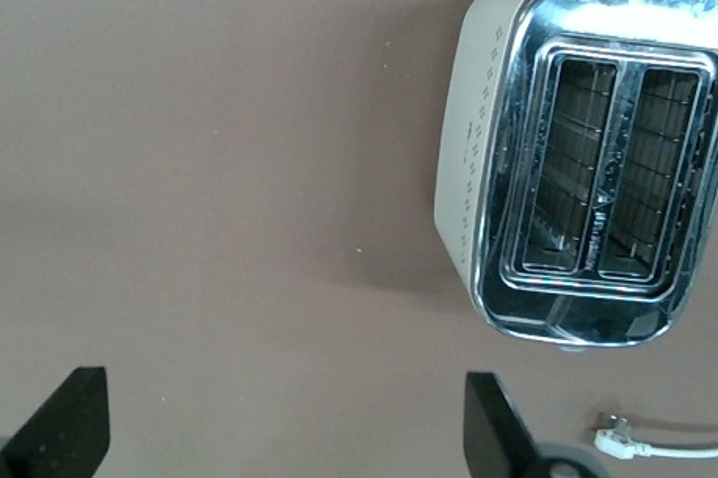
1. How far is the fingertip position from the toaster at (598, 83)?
about 12.5 inches
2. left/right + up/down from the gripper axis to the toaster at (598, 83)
right by 7.4 inches; up by 3.3 inches
